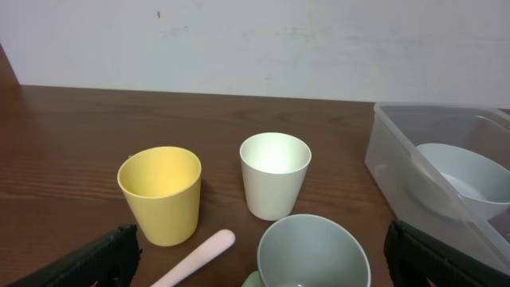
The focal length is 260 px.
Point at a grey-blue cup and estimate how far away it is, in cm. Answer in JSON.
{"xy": [311, 254], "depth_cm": 21.9}
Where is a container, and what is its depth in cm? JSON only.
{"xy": [470, 127], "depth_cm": 37.9}
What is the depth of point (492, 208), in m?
0.279
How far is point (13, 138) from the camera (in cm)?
42.0
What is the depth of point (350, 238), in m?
0.190
